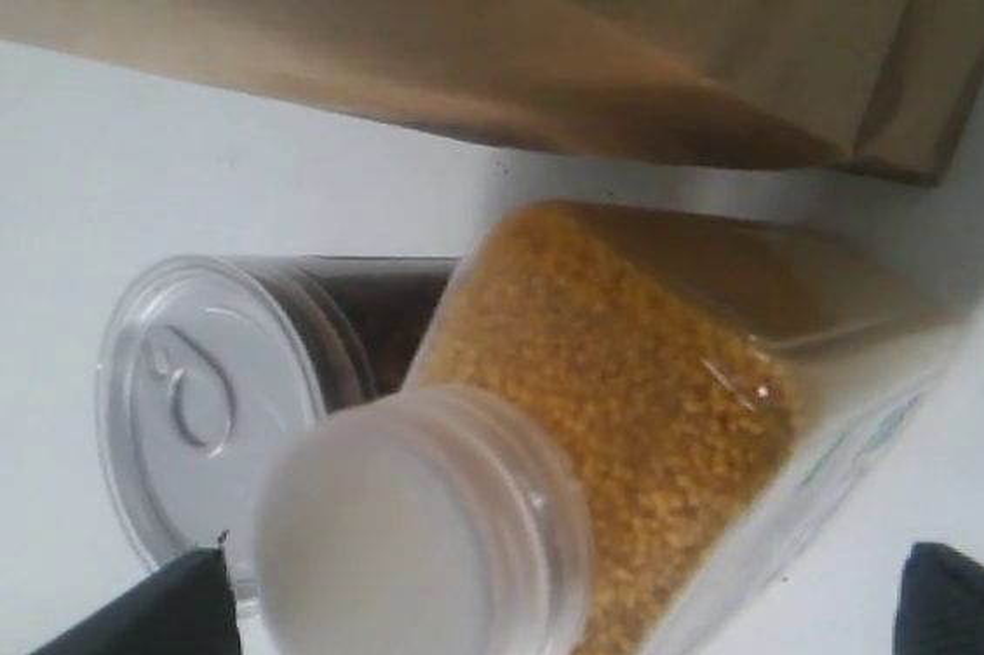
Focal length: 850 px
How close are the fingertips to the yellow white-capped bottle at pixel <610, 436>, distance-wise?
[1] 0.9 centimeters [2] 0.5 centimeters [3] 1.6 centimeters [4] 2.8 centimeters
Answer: [4] 2.8 centimeters
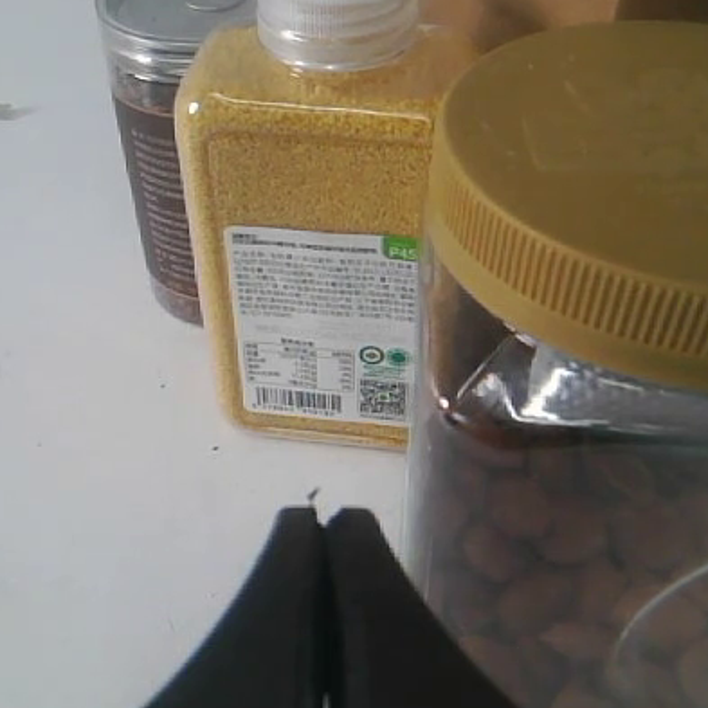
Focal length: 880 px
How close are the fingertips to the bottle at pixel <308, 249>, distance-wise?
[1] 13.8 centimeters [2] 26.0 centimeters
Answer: [1] 13.8 centimeters
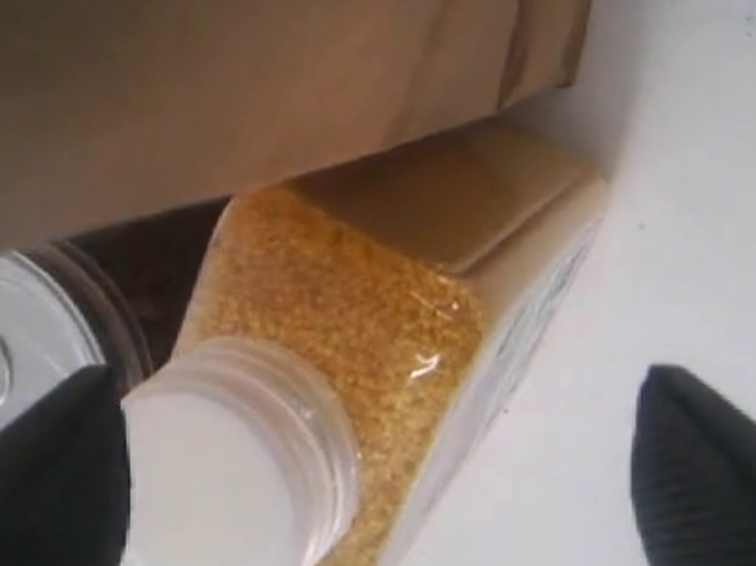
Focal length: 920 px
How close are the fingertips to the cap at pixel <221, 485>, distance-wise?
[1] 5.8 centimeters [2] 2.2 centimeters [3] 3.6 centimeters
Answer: [3] 3.6 centimeters
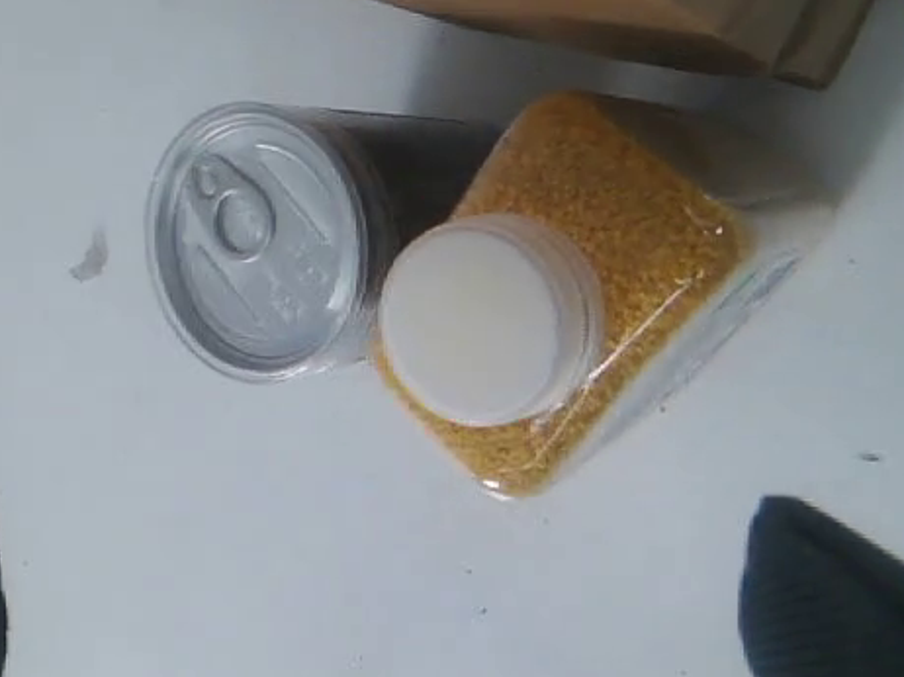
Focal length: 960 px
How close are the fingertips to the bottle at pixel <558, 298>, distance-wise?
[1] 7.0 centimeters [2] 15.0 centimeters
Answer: [1] 7.0 centimeters
